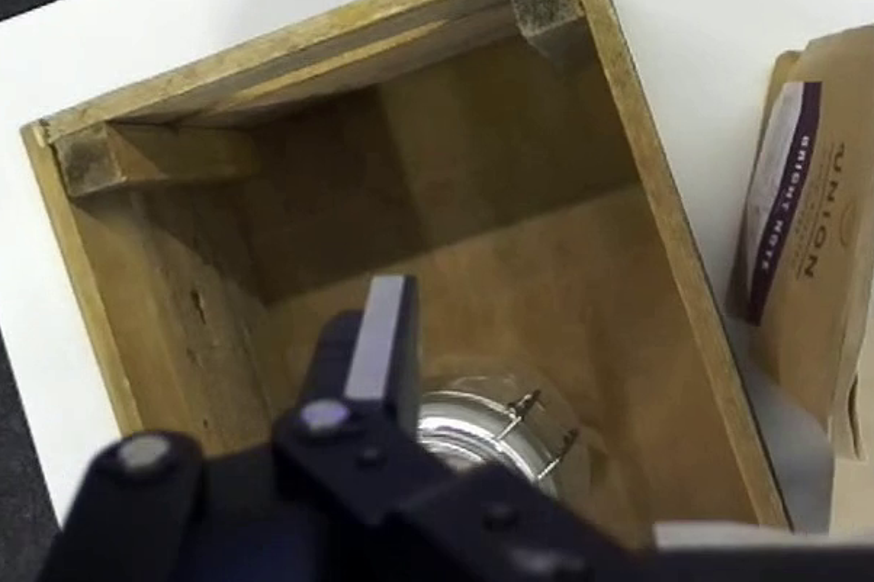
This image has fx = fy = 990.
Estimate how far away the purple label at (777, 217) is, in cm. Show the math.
Actual size ≈ 9.5 cm
Edges: (746, 315), (819, 87)
Apparent size = √((819 - 746)² + (315 - 87)²) = 239 px
Distance = focal length × actual size / apparent size = 990 × 9.5 / 239 = 39.4 cm
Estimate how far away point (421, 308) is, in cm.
48.5
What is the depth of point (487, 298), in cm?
48.0
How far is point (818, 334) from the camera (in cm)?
31.9
